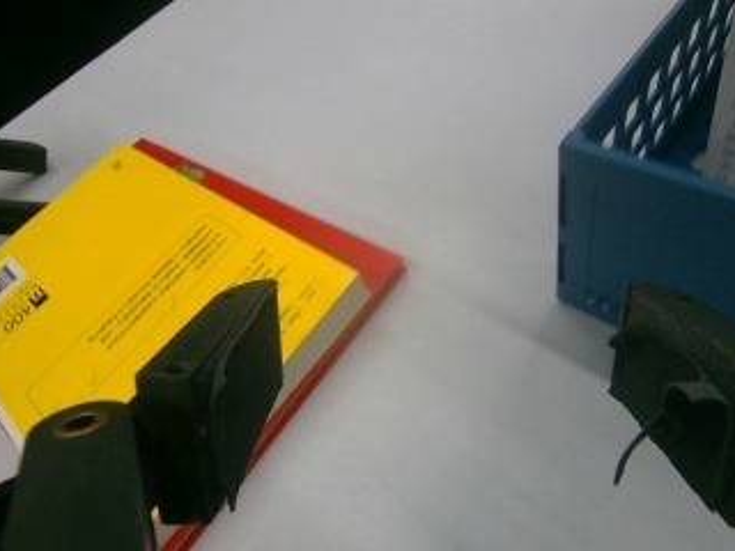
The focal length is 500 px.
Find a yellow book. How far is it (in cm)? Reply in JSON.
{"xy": [88, 288], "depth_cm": 25.5}
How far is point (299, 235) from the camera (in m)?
0.265
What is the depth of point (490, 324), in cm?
22.0
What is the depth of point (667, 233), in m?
0.146
